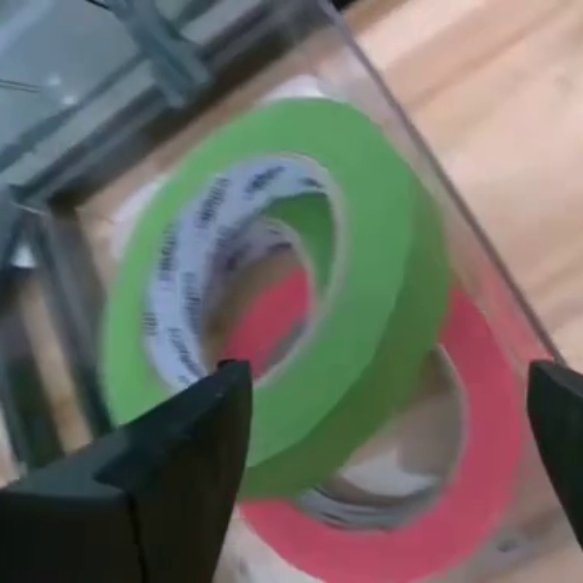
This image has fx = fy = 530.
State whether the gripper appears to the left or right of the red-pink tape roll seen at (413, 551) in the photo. left
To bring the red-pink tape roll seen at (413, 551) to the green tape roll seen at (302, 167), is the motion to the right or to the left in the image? left
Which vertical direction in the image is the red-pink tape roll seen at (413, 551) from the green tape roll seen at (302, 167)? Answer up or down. down
